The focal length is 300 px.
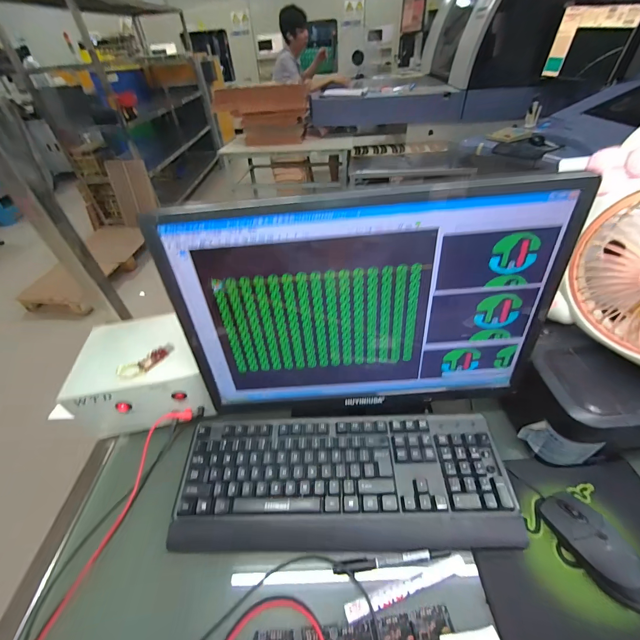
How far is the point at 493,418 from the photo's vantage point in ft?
1.576

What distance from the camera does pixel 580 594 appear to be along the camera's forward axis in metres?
0.327

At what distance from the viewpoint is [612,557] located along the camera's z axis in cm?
32.3

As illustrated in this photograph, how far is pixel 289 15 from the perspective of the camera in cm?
206.1

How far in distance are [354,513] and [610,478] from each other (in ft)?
1.159

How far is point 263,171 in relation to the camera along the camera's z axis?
2.324 m

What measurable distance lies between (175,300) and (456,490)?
0.418 metres

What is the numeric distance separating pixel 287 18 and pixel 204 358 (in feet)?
8.840

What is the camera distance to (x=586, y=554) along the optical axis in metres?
0.330

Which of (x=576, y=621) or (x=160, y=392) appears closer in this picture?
(x=576, y=621)

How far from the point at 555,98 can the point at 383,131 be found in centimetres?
97.1

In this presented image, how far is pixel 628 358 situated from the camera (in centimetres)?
38.1

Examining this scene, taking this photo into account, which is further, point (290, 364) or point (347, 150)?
point (347, 150)

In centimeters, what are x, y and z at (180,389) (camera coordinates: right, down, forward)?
(-21.0, 10.5, 45.6)

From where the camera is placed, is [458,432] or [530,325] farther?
[458,432]

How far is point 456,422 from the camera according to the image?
44.7 centimetres

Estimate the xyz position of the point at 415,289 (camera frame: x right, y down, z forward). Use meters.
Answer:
(0.108, -0.035, 0.343)

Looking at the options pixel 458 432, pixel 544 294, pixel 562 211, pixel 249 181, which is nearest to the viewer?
pixel 562 211

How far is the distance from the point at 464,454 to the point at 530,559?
0.400 ft

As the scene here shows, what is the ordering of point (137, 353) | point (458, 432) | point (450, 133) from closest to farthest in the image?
1. point (458, 432)
2. point (137, 353)
3. point (450, 133)

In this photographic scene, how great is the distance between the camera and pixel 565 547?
0.355m

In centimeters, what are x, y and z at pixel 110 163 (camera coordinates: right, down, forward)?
(-148.5, -111.0, 215.0)

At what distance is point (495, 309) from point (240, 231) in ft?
0.994
